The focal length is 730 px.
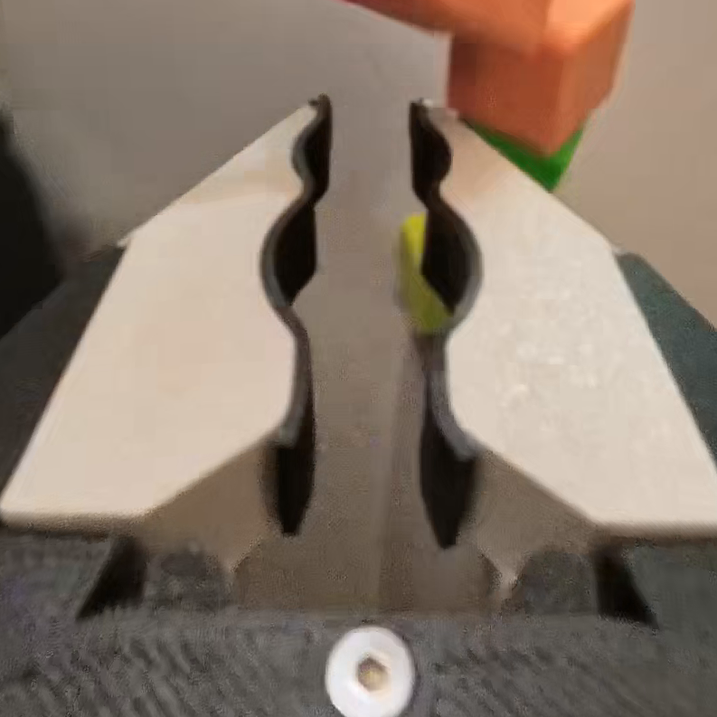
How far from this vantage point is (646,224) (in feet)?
0.685

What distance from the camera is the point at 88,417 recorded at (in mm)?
77

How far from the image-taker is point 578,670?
2.25 inches

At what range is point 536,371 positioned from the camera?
8.0 centimetres

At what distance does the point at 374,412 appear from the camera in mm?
221

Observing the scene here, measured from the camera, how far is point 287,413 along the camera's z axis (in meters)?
0.076

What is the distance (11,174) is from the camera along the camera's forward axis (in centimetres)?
24.0

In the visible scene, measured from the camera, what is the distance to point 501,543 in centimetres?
8.0

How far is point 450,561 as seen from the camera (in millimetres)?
210
